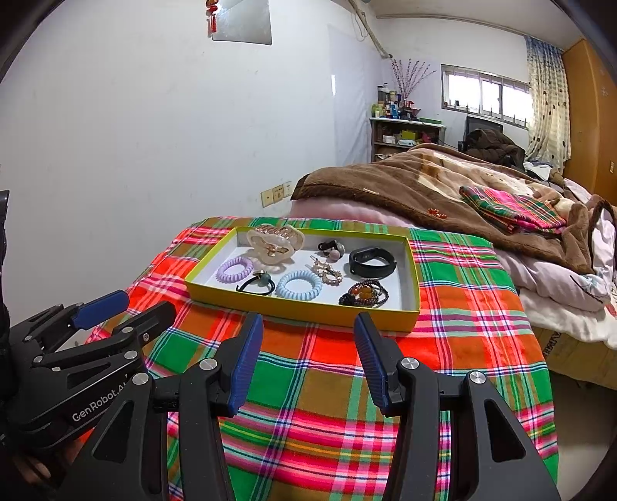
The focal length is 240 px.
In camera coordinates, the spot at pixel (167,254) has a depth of 0.391 m.
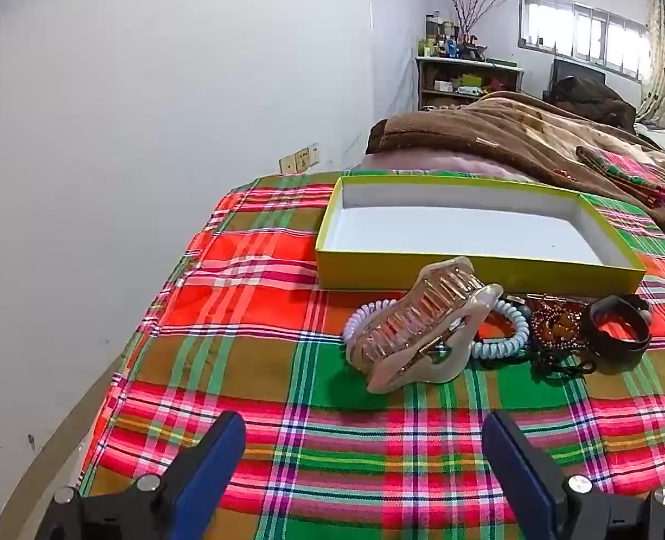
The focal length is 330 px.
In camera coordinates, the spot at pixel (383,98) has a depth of 1.739 m.
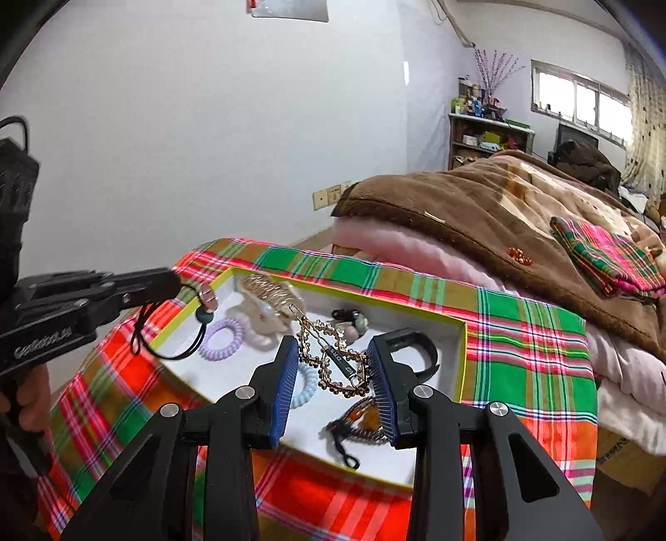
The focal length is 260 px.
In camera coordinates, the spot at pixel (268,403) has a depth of 0.074 m.
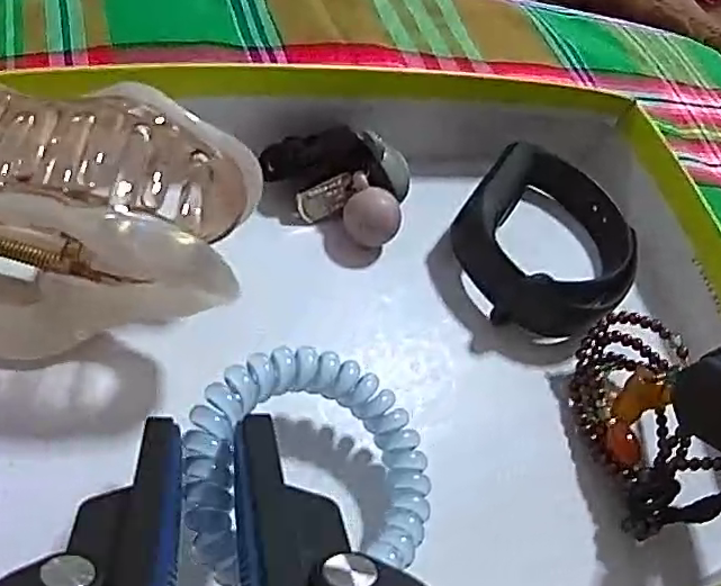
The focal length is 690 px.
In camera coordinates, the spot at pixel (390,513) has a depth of 0.140 m.
